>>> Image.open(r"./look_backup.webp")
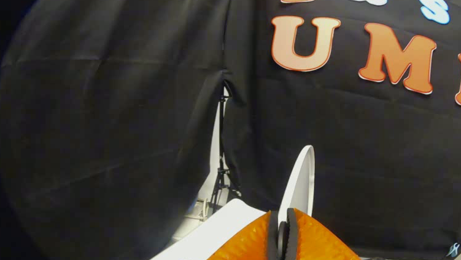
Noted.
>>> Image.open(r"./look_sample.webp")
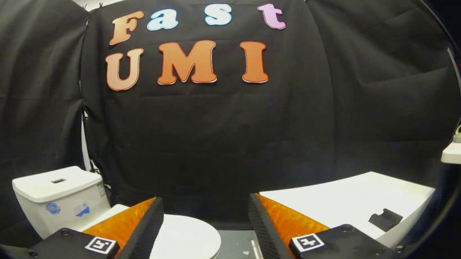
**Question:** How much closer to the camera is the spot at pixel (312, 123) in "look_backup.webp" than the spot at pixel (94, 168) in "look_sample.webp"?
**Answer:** 28.4 centimeters

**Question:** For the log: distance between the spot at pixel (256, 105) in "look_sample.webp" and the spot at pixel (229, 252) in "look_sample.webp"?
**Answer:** 104.5 centimeters

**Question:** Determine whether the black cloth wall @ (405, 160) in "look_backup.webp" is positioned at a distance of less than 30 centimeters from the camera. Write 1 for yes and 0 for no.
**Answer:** 0

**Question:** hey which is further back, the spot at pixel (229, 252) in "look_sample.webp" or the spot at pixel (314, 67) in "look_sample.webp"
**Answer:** The spot at pixel (314, 67) in "look_sample.webp"

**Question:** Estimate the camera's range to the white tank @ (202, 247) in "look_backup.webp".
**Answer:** 31.4 centimeters

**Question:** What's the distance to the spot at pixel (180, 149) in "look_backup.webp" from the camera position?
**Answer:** 92.8 centimeters

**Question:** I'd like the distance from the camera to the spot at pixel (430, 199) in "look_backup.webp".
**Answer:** 59.4 centimeters

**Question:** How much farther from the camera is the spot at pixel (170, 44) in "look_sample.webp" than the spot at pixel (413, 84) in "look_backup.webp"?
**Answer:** 48.7 centimeters

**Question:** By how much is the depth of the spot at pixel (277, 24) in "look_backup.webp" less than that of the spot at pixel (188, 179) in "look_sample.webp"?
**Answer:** 26.1 centimeters

